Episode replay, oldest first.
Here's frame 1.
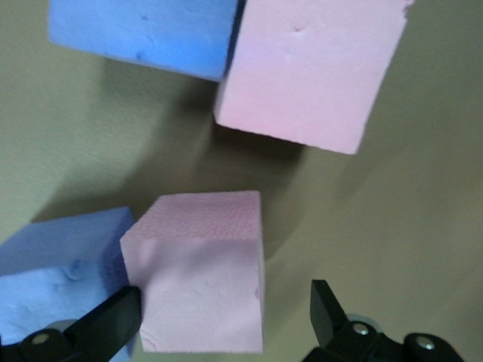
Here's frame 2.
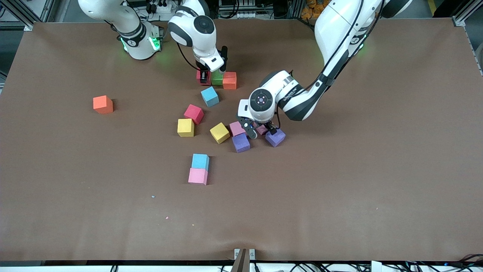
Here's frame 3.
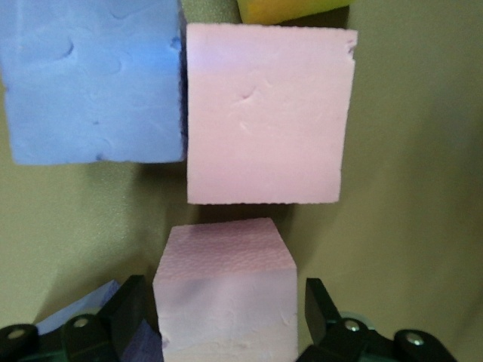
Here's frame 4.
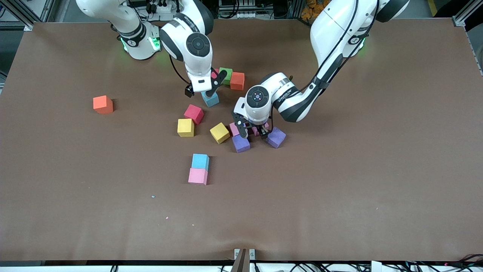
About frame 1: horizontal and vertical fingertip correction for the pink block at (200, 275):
left by 0.9 centimeters; up by 2.4 centimeters
